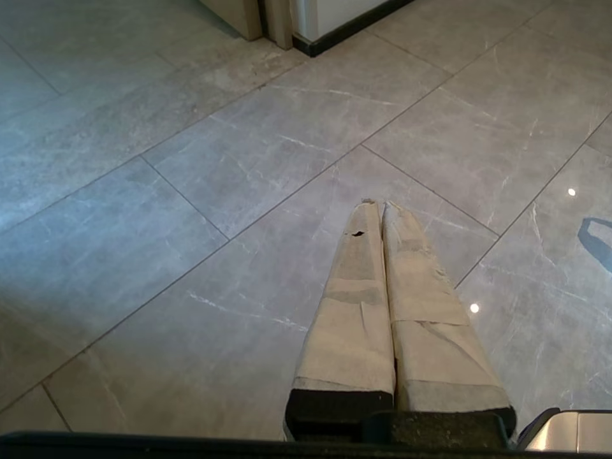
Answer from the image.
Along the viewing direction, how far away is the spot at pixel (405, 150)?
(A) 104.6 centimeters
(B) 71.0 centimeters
A
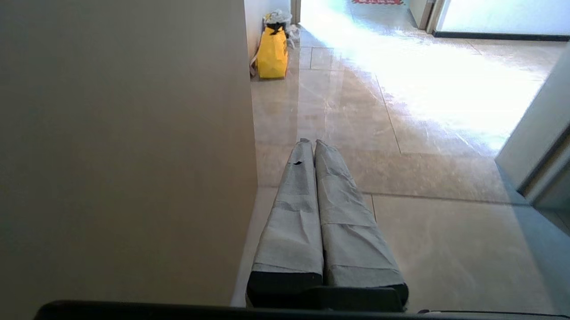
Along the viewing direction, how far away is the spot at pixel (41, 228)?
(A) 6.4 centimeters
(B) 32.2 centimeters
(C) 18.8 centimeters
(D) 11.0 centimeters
C
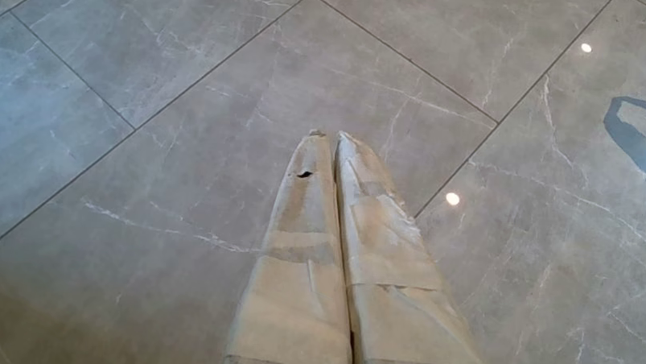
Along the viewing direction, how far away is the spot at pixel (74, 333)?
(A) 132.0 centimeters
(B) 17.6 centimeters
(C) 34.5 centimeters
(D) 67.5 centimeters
D
